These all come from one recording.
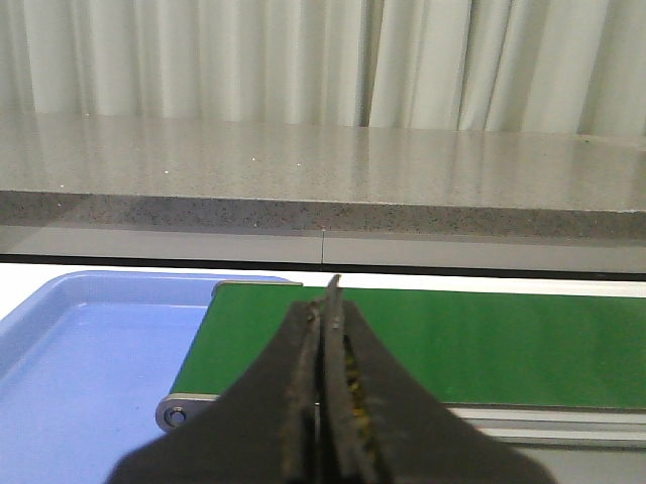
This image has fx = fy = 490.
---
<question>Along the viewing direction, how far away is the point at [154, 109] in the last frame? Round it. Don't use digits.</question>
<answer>One hundred nine centimetres</answer>
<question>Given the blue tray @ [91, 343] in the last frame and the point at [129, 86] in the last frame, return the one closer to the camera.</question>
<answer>The blue tray @ [91, 343] in the last frame</answer>
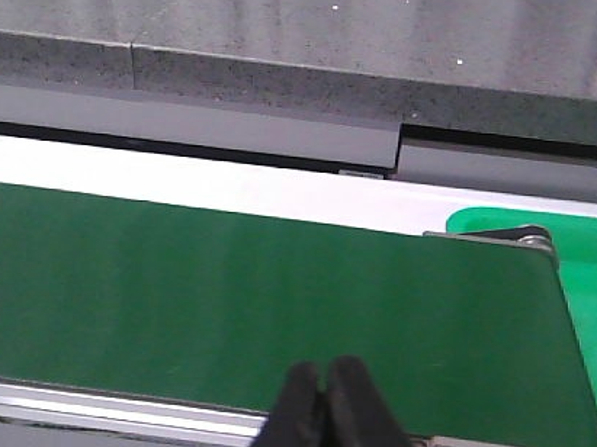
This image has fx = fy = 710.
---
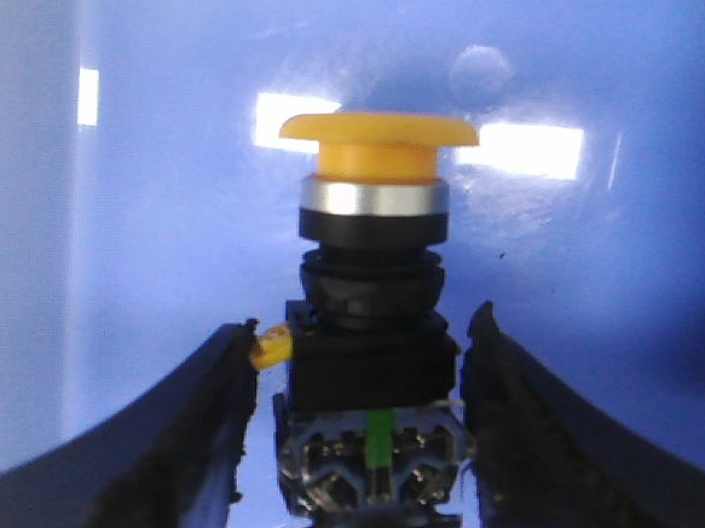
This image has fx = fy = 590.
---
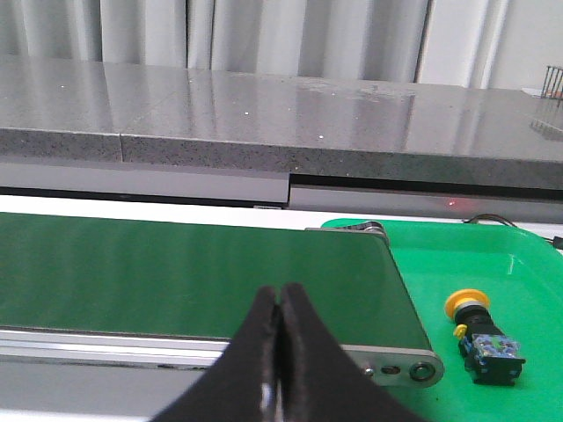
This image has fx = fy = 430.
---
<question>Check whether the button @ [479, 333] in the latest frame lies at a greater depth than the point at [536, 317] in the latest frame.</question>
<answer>Nope</answer>
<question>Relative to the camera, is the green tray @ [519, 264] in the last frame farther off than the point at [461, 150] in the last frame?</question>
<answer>Nope</answer>
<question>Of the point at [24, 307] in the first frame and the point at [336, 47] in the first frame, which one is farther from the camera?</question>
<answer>The point at [336, 47] in the first frame</answer>
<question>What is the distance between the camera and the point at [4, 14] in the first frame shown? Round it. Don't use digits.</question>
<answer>One hundred centimetres</answer>
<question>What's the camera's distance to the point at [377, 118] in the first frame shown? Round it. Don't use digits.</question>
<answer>One hundred ten centimetres</answer>
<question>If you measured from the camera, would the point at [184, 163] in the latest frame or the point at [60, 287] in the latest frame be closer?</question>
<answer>The point at [60, 287] in the latest frame</answer>
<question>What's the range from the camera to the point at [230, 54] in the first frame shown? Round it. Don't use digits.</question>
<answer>One hundred four centimetres</answer>
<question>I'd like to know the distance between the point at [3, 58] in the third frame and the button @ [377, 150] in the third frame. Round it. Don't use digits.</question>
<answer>Ten centimetres</answer>
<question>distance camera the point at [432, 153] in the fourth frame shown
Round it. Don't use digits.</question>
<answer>Fifty-eight centimetres</answer>
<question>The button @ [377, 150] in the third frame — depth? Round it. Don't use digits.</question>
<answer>Eleven centimetres</answer>
